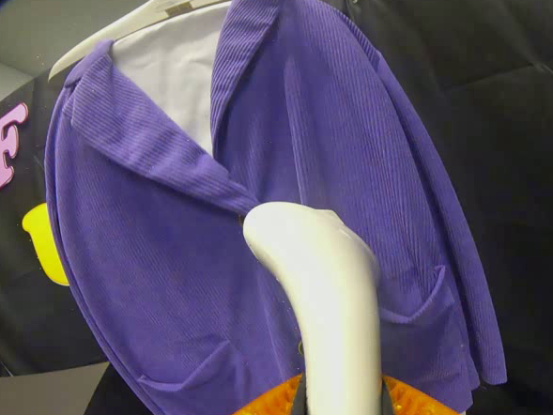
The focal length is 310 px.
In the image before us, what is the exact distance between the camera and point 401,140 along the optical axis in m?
0.220

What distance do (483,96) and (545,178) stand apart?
0.248 m

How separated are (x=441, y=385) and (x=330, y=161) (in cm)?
25.7

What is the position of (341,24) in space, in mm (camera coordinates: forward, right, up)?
(228, 46, 192)

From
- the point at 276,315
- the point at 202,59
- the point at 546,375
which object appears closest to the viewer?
the point at 276,315

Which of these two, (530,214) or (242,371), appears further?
(530,214)

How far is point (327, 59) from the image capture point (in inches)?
8.89

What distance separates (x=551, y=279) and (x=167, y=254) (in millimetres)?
690

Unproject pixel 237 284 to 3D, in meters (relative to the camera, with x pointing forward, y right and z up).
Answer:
(0.232, -0.032, -0.067)

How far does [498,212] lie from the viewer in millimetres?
558

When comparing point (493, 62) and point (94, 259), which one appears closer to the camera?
point (94, 259)

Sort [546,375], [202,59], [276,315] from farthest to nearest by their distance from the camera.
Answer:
[546,375] → [202,59] → [276,315]

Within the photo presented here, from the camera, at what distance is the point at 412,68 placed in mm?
706

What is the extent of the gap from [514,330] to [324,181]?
0.729 m

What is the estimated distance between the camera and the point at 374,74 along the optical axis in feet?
0.734

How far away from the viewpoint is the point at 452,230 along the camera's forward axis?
0.223 m

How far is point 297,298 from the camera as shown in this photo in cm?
12.1

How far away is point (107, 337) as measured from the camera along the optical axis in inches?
9.31

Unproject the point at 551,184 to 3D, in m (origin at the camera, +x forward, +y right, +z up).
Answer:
(0.408, 0.506, 0.074)

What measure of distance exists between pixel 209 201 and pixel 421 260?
0.170m

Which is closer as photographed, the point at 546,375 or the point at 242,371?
the point at 242,371

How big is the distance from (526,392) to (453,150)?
80.9 centimetres

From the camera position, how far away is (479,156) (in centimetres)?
58.0
